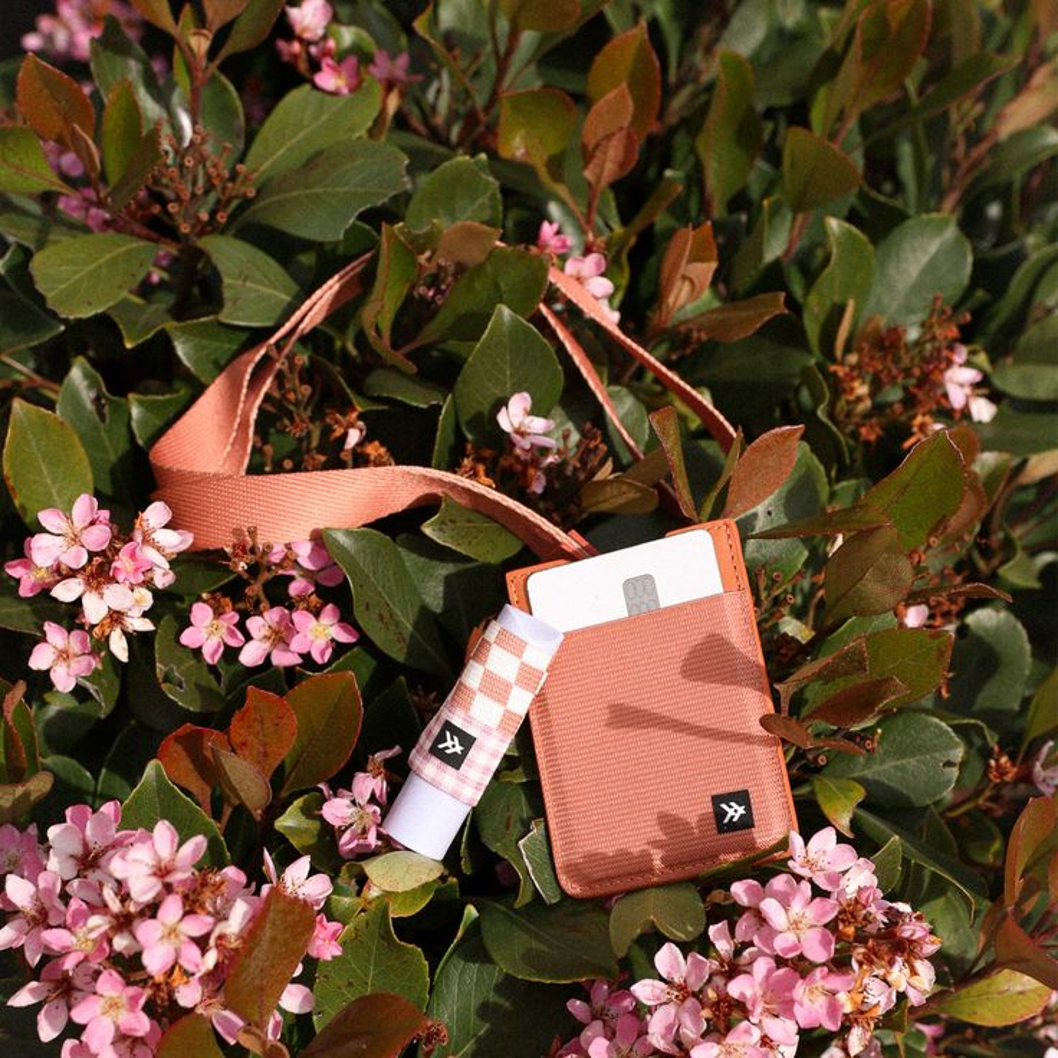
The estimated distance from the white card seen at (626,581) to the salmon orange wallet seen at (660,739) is 4.5cm.
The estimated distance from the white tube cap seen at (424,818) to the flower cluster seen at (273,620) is 7.4cm.
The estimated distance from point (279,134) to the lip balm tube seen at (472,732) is 22.3cm.
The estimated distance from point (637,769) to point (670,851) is 2.4cm.
